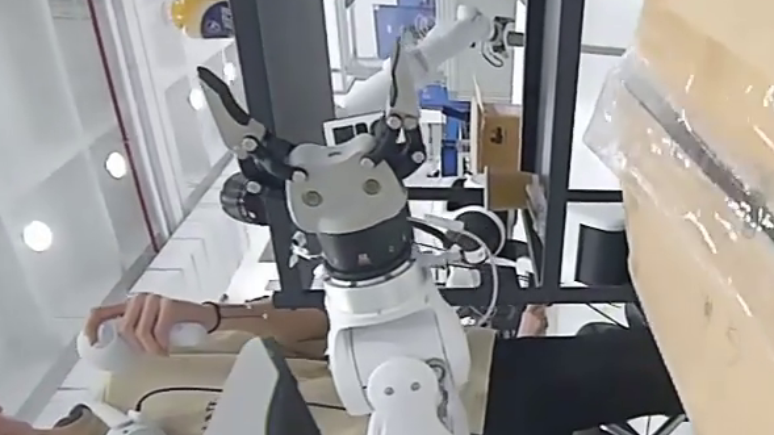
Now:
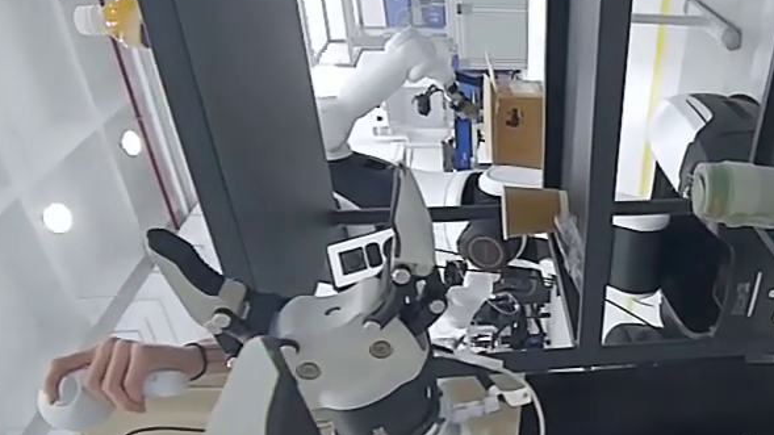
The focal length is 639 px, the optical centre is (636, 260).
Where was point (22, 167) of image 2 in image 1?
[5, 184]
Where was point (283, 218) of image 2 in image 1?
hidden
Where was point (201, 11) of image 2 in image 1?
[270, 5]
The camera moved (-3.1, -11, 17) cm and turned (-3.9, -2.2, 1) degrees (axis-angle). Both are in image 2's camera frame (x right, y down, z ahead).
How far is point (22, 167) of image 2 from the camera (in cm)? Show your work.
Match in image 1: (5, 184)
Lens distortion: too large to triangulate
Depth by eye ≈ 389.6 cm
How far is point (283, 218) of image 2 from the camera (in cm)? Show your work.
Match in image 1: hidden, so can't triangulate
Depth by eye ≈ 60.2 cm
